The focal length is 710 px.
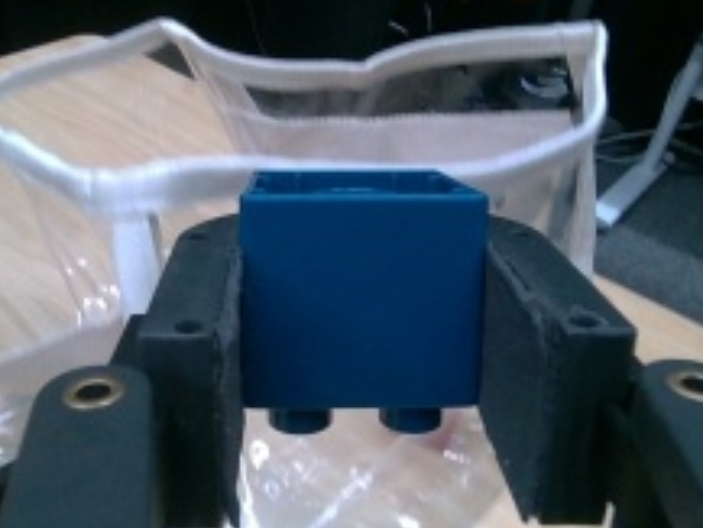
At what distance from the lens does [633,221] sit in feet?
5.768

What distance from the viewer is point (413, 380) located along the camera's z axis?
0.308 ft

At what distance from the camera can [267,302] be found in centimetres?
9.1

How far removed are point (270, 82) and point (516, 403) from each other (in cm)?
21.1

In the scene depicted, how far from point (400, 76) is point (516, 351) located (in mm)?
212

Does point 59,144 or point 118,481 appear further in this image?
point 59,144

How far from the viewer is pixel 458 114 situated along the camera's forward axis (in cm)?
30.6

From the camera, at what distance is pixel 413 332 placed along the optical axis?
93mm

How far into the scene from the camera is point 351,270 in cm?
9.1

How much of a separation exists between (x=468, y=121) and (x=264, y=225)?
235 millimetres

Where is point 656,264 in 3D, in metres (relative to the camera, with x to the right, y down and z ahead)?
(0.679, -0.003, 1.638)

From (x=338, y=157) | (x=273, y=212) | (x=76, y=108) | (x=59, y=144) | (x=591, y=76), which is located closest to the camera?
(x=273, y=212)

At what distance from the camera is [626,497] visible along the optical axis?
0.072 m

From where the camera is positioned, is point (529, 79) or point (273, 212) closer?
point (273, 212)

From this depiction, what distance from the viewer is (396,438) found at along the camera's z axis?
0.357 m

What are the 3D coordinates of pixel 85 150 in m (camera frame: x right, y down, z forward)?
(-0.201, -0.085, 0.513)

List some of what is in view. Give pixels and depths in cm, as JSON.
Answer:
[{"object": "dark blue block", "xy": [364, 286], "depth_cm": 9.1}]

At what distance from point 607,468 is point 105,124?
53.7 centimetres
